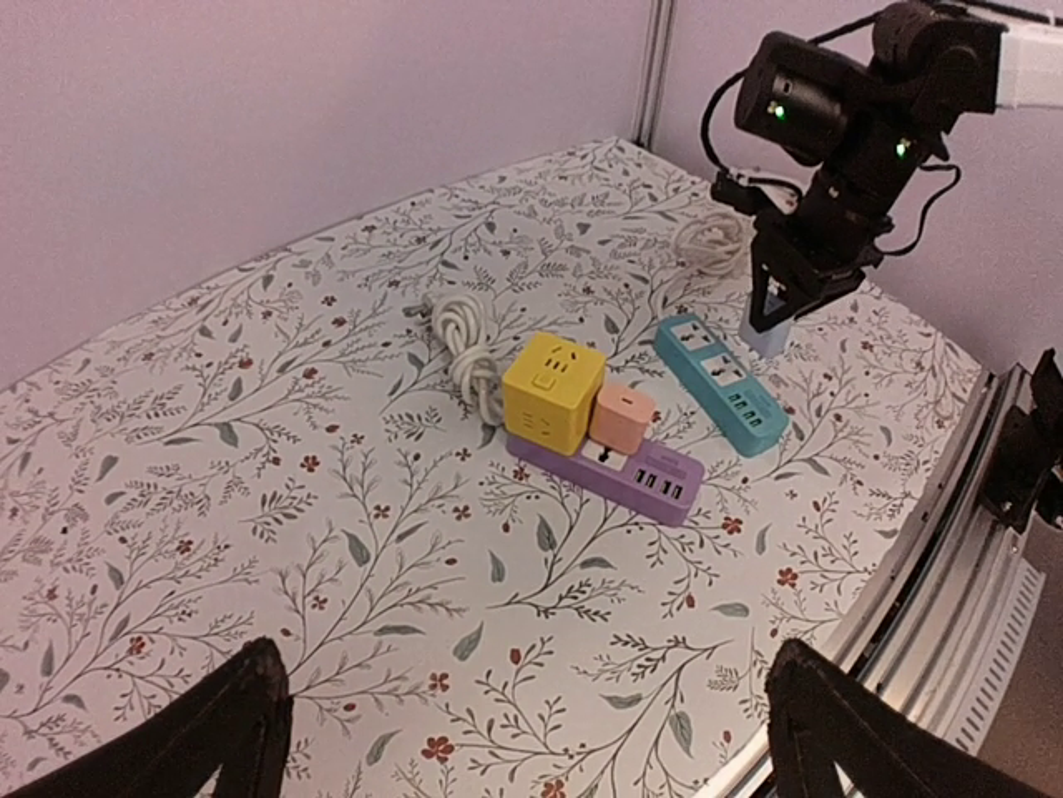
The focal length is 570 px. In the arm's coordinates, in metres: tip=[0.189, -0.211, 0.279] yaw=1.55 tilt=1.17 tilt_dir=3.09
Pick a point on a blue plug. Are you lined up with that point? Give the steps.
Blue plug: pixel (748, 414)
Spot straight below the gripper: (493, 773)
Offset right in the image ~ 0.211 m
Offset up in the image ~ 0.276 m
Image right, in the arm's axes = (cos(yaw), sin(yaw)) = (cos(1.55), sin(1.55)) = (0.021, 1.000)
Image up, in the arm's axes = (-sin(yaw), cos(yaw)) = (-1.000, 0.021)
Move = offset right * image right + offset up * image up = 0.211 * (0.021, 1.000) + 0.276 * (-1.000, 0.021) = (-0.272, 0.217) m
Target = tip + move = (0.189, -0.211) + (-0.272, 0.217) = (-0.083, 0.006) m
Distance to move = sqrt((-0.272)**2 + 0.217**2) = 0.348 m
Lined up (within 0.02 m)? 0.348 >= 0.02, so no
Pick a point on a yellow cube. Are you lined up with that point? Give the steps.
Yellow cube: pixel (552, 383)
Spot straight below the gripper: (493, 773)
Offset right in the image ~ 0.031 m
Offset up in the image ~ 0.246 m
Image right, in the arm's axes = (cos(yaw), sin(yaw)) = (cos(1.55), sin(1.55)) = (0.021, 1.000)
Image up, in the arm's axes = (-sin(yaw), cos(yaw)) = (-1.000, 0.021)
Move = offset right * image right + offset up * image up = 0.031 * (0.021, 1.000) + 0.246 * (-1.000, 0.021) = (-0.245, 0.036) m
Target = tip + move = (0.189, -0.211) + (-0.245, 0.036) = (-0.056, -0.175) m
Distance to move = sqrt((-0.245)**2 + 0.036**2) = 0.248 m
Lined up (within 0.02 m)? 0.248 >= 0.02, so no
